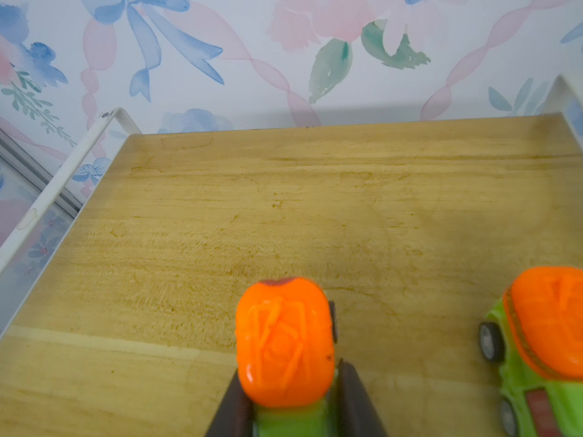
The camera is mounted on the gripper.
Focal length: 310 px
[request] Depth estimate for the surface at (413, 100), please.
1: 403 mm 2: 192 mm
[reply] 1
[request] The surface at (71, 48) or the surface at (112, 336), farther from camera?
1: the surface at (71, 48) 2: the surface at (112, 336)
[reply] 1
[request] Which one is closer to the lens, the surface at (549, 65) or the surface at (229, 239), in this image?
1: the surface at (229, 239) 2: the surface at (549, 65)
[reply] 1
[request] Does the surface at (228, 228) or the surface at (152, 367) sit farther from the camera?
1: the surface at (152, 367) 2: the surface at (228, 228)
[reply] 2
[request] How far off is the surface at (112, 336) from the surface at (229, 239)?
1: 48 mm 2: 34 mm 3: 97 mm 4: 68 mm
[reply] 4
